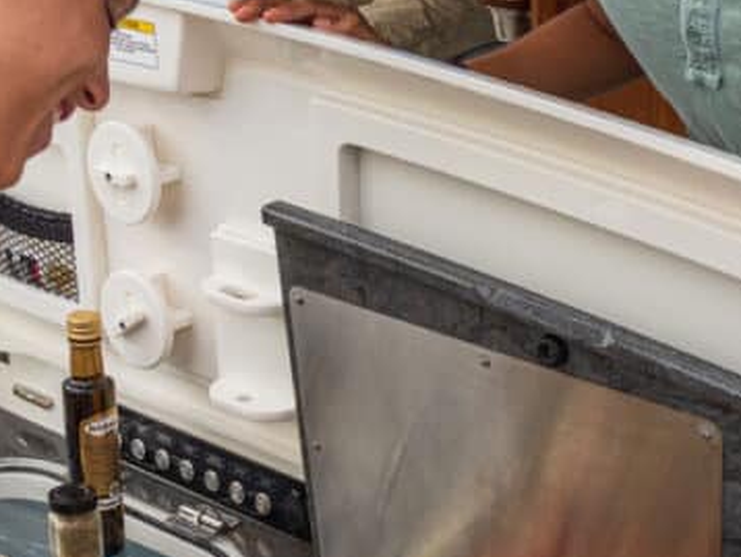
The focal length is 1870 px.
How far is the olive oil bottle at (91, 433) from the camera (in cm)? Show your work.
Edge pixels: (90, 310), (106, 556)
Physical size ≈ 26.6 cm
Size in pixels = sqrt((106 - 90)^2 + (556 - 310)^2) = 247 px
Distance = focal length * physical size / size in pixels = 1870 * 26.6 / 247 = 201.4 cm
